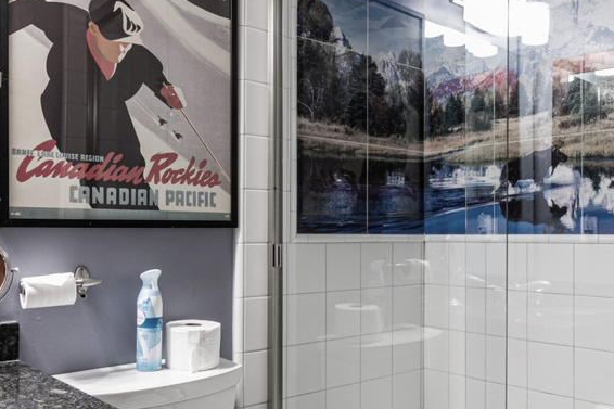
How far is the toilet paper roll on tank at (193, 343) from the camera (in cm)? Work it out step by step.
Opposite edges: (165, 346), (220, 346)
True size ≈ 13.8 cm
Size in the image = 220 − 165 = 55 px
Focal length ≈ 580 px
Distance from the camera = focal length × true size / size in the image = 580 × 13.8 / 55 = 145.5 cm
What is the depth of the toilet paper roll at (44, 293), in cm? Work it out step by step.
Opposite edges: (19, 294), (76, 288)
True size ≈ 12.5 cm
Size in the image = √((76 − 19)² + (294 − 288)²) = 57 px
Distance from the camera = focal length × true size / size in the image = 580 × 12.5 / 57 = 127.2 cm
